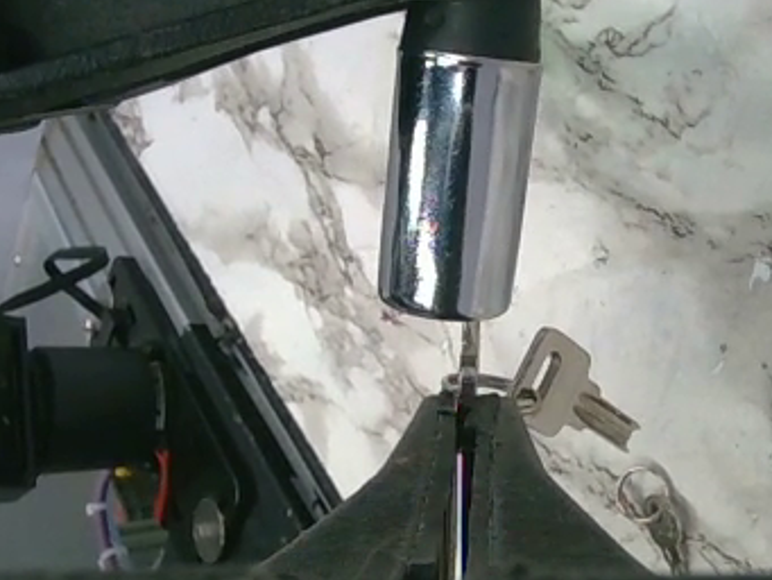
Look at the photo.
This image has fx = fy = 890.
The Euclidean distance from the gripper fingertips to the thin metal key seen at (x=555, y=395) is 0.6 inches.
